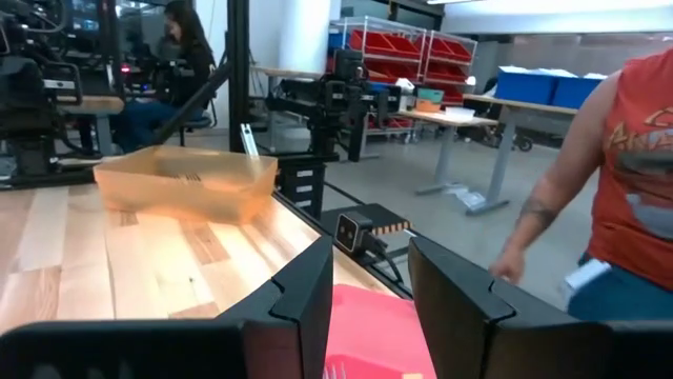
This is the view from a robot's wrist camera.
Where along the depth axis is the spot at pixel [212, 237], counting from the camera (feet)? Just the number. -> 1.6
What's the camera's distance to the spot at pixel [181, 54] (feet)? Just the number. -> 7.3
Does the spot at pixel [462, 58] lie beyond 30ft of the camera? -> No
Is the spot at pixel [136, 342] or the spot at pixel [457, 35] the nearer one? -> spot at pixel [136, 342]
